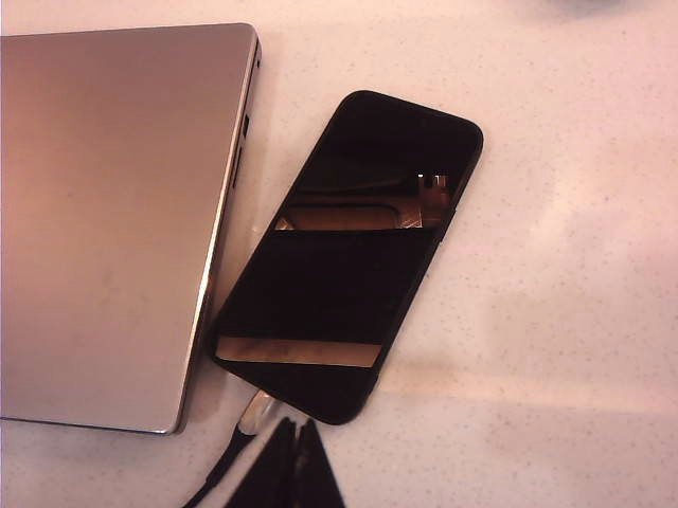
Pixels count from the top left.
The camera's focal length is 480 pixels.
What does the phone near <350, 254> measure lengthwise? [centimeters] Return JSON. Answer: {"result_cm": 16.7}
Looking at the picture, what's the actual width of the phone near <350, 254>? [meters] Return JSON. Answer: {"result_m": 0.081}
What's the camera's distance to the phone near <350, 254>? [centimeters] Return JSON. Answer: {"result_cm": 23.3}
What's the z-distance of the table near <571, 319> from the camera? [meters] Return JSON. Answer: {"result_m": 0.216}
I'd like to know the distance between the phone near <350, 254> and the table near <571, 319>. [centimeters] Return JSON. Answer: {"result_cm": 10.4}
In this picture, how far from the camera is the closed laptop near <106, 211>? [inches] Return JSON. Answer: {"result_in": 9.7}
